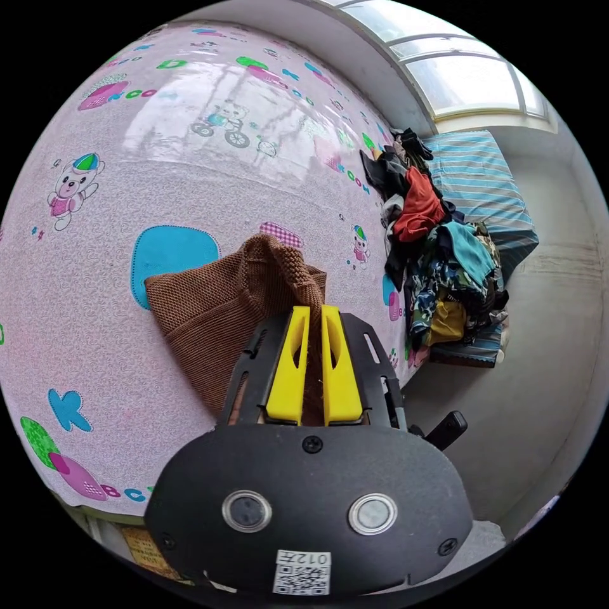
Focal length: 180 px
how about the surface at [185, 373], is it farther than 38 centimetres from the camera
no

Give the 3D distance separating the surface at [454, 318] and the surface at [167, 289]. Round it.
Between the surface at [454, 318] and the surface at [167, 289], the distance is 124 centimetres.

Need to know if the surface at [460, 344] is further from the camera than the surface at [454, 318].
yes

what depth is the surface at [436, 359] at
Round it.
The surface at [436, 359] lies at roughly 129 centimetres from the camera.

How much distance lies between the surface at [436, 359] and the surface at [460, 344], point to point? Round it.
The surface at [460, 344] lies at a distance from the surface at [436, 359] of about 26 centimetres.

So how far away from us is the surface at [189, 409] in this picture? Round it.
The camera depth at the surface at [189, 409] is 22 centimetres.

I'm wondering how far the surface at [189, 409] is from the surface at [185, 373]. Round it.
A straight line from the surface at [185, 373] to the surface at [189, 409] would be 7 centimetres long.

Looking at this photo, what's the depth of the surface at [294, 233]? Round it.
The distance between the lens and the surface at [294, 233] is 36 centimetres.

